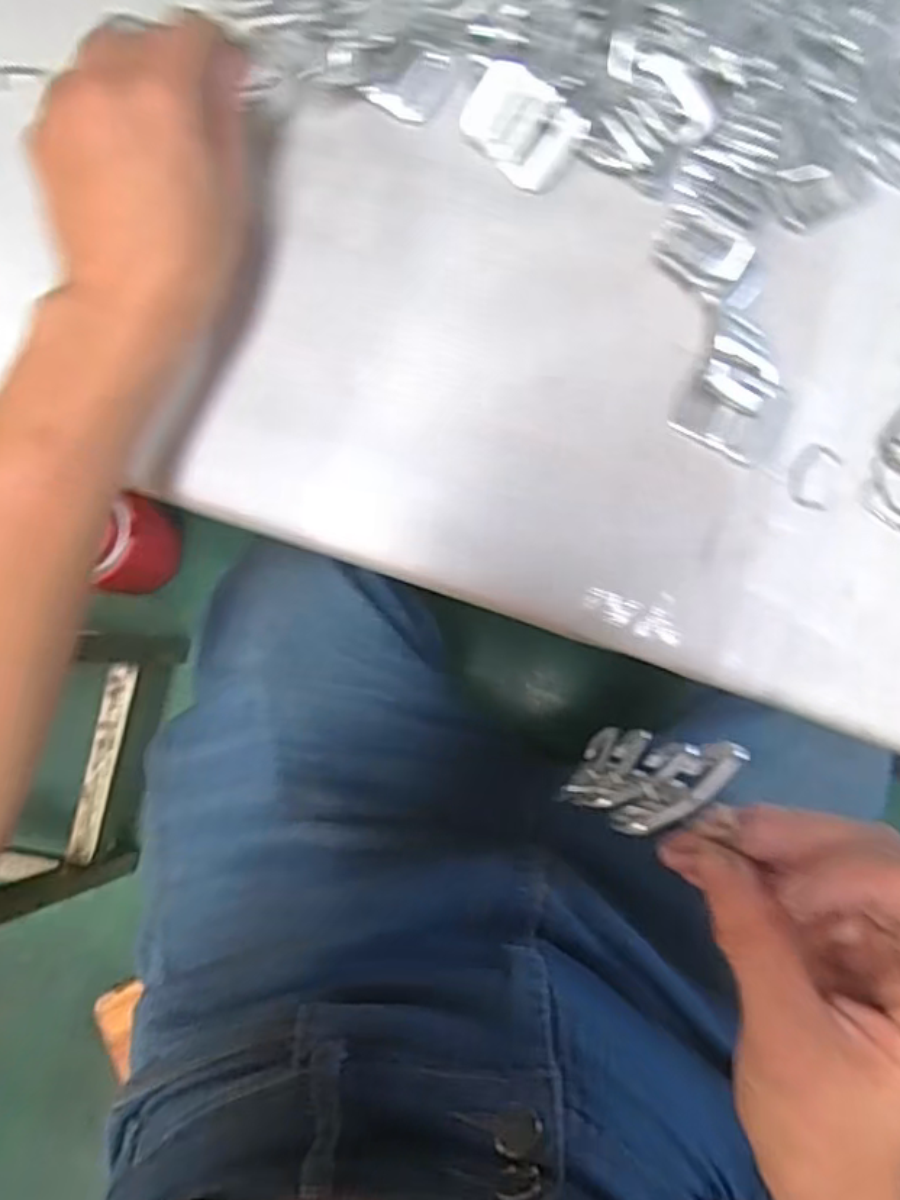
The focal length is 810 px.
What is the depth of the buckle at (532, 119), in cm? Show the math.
Edge pixels: (477, 82), (567, 167)
True span ≈ 5.6 cm
Span in the image = √((567 - 477)² + (167 - 82)²) = 124 px
Distance = focal length · true span / span in the image = 810 · 5.6 / 124 = 36.6 cm
